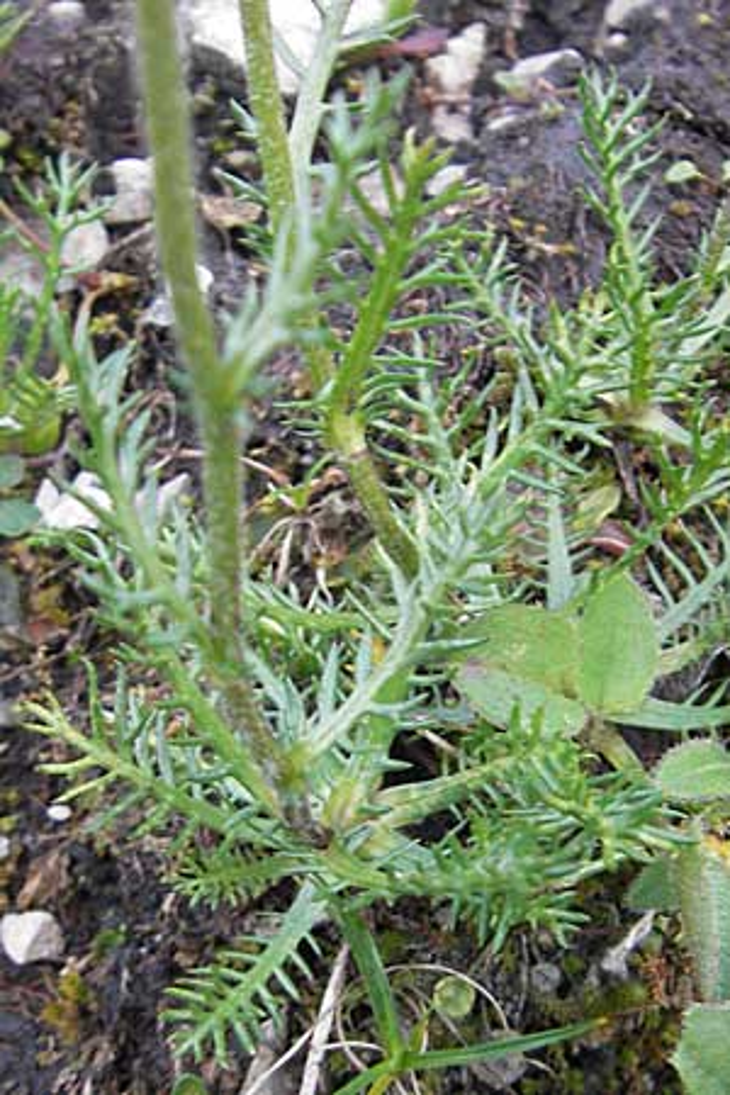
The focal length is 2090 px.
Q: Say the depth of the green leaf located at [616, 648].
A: 28.2 centimetres.
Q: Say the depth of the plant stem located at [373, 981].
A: 27.8 centimetres.
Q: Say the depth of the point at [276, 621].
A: 29.7 centimetres.
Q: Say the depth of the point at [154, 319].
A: 37.8 centimetres.
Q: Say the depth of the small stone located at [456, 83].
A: 41.2 centimetres.
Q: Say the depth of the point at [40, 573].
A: 36.1 centimetres.
